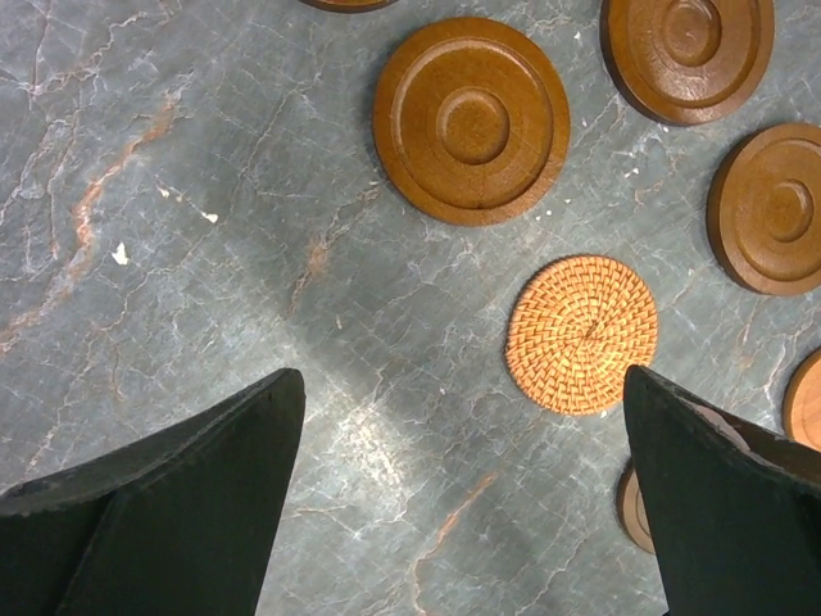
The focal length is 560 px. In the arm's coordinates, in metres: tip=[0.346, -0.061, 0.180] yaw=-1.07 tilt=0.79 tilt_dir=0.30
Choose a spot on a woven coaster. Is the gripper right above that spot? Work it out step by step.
Woven coaster: at (581, 327)
Spot straight below the gripper: (404, 309)
Error right in the picture ≈ 0.106 m
Error up in the picture ≈ -0.015 m
Picture right, in the arm's axes = (cos(yaw), sin(yaw)) = (cos(-1.07), sin(-1.07)) = (0.480, -0.877)
Picture up, in the arm's axes = (-sin(yaw), cos(yaw)) = (0.877, 0.480)
Move = error right × picture right + error up × picture up = 0.106 × (0.480, -0.877) + (-0.015) × (0.877, 0.480) = (0.038, -0.100) m
New position = tip + move = (0.346, -0.061) + (0.038, -0.100) = (0.384, -0.161) m
Distance to move = √(0.038² + (-0.100)²) = 0.107 m
Lined up (within 0.02 m)? 0.107 ≥ 0.02, so no
